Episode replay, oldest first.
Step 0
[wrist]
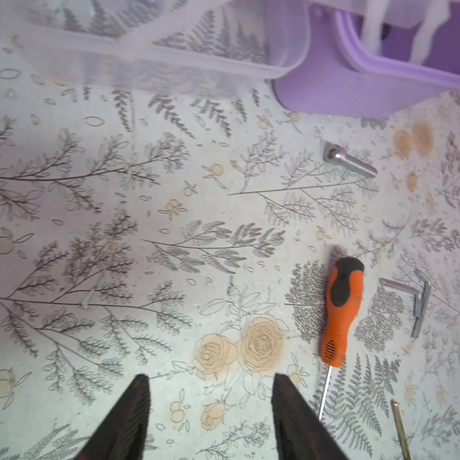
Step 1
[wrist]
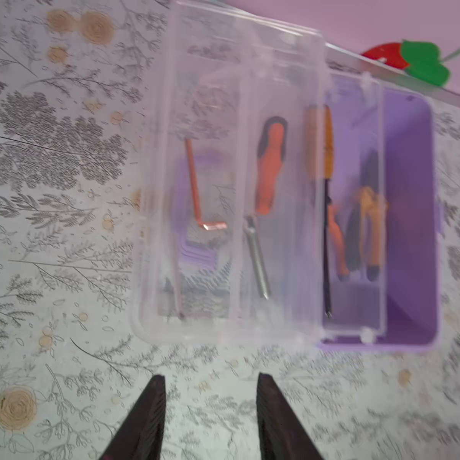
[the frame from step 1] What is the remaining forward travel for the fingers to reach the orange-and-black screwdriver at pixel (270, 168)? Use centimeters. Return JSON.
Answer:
{"result_cm": 17.4}
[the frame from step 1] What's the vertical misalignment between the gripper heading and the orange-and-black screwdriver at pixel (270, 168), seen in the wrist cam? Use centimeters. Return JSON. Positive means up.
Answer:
{"up_cm": 3.9}
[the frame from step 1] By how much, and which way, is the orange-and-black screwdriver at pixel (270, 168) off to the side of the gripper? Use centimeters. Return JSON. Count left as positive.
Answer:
{"left_cm": -5.5}
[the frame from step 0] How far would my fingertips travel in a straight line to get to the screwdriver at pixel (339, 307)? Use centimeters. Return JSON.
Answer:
{"result_cm": 15.4}
